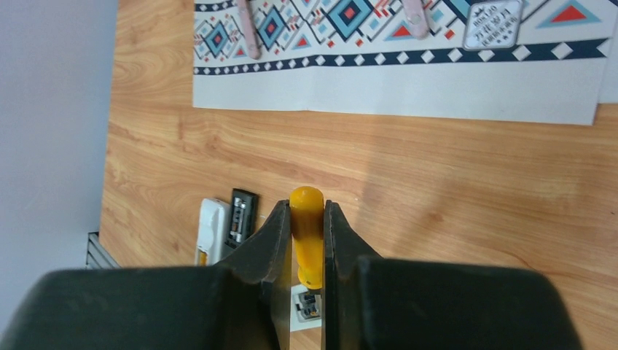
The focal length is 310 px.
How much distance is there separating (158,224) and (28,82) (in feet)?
1.33

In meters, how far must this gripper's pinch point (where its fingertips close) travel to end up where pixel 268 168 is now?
0.18

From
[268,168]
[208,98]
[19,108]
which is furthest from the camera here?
[19,108]

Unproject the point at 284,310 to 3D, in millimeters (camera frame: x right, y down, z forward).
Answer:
(-6, 41, 94)

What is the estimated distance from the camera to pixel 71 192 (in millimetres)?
678

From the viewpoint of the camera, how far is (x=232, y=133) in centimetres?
36.3

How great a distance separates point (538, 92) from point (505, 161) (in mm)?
41

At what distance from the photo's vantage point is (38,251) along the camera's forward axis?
0.66 metres

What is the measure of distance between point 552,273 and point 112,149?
717 mm

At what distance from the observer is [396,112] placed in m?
0.23

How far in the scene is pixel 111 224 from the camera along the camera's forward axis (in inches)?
24.83

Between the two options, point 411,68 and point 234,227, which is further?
point 234,227

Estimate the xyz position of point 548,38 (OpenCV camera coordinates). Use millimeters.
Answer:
(133, -74, 169)

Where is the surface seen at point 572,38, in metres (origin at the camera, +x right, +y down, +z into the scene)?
(0.140, -0.071, 0.163)

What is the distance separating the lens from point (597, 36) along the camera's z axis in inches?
6.18

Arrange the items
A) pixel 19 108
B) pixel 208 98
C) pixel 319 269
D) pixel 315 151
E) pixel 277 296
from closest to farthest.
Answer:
pixel 277 296 → pixel 319 269 → pixel 315 151 → pixel 208 98 → pixel 19 108

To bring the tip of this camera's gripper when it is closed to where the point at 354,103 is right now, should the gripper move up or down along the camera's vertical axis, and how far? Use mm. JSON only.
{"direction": "up", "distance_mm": 74}

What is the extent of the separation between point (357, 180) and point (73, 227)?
0.73m

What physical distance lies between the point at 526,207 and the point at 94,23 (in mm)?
802

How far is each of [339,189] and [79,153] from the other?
0.66 meters

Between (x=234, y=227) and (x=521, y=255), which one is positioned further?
(x=234, y=227)

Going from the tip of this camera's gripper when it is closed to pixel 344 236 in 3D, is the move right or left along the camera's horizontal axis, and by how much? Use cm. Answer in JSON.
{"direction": "right", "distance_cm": 1.8}

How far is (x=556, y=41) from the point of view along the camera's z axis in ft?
0.55

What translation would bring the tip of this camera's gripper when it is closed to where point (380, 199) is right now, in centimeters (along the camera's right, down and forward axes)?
(6.2, 0.2, 8.7)

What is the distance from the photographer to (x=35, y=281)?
66.7 cm

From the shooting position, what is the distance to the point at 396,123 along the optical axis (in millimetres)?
229

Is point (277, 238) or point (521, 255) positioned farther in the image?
point (521, 255)
